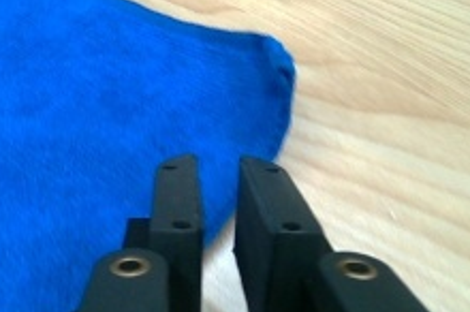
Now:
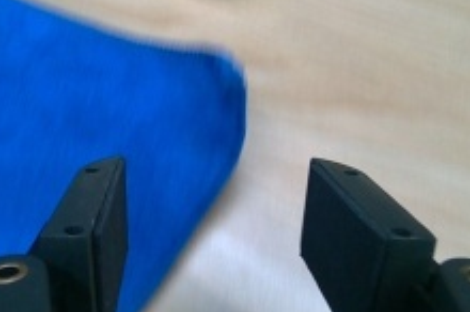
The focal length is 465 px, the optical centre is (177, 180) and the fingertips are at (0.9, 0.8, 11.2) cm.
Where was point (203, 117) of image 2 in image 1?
[244, 111]
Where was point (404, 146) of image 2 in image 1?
[455, 161]
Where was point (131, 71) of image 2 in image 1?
[173, 56]
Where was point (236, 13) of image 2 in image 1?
[285, 10]
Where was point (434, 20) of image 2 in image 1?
out of view
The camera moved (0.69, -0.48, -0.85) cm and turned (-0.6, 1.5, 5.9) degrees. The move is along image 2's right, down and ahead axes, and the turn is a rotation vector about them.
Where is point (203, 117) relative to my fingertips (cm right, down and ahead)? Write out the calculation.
In image 1: (244, 111)
Lens distortion: small
Corrected for the turn = (244, 111) rotated by (0.6, -1.5, -5.9) degrees = (224, 100)
Parallax in x = 224 - 203 = 21 px
Pixels from centre = 224 - 177 = 47 px
Depth = (focal length · move right - pixels from centre · move ahead) / parallax = (465 · 0.69 - 47 · (-0.85)) / 21 = (320.85 - (-39.95)) / 21 = 360.8 / 21 = 17.2 cm
Right of the camera = (x - centre x) · depth / focal length = (203 - 177) · 17.2 / 465 = 1.0 cm
Down from the camera = (y - centre y) · depth / focal length = (117 - 180) · 17.2 / 465 = -2.3 cm
From the fingertips = (right, down, depth) - fingertips = (1.0, -2.3, 17.2) - (0.9, 0.8, 11.2) = (0.1, -3.1, 6.0) cm
Between the fingers? no
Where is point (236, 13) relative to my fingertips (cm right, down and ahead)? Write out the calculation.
In image 1: (285, 10)
Lens distortion: small
Corrected for the turn = (285, 10) rotated by (0.6, -1.5, -5.9) degrees = (254, -4)
Parallax in x = 254 - 236 = 18 px
Pixels from centre = 254 - 177 = 77 px
Depth = (focal length · move right - pixels from centre · move ahead) / parallax = (465 · 0.69 - 77 · (-0.85)) / 18 = (320.85 - (-65.45)) / 18 = 386.3 / 18 = 21.5 cm
Right of the camera = (x - centre x) · depth / focal length = (236 - 177) · 21.5 / 465 = 2.7 cm
Down from the camera = (y - centre y) · depth / focal length = (13 - 180) · 21.5 / 465 = -7.7 cm
From the fingertips = (right, down, depth) - fingertips = (2.7, -7.7, 21.5) - (0.9, 0.8, 11.2) = (1.8, -8.5, 10.3) cm
Between the fingers? no
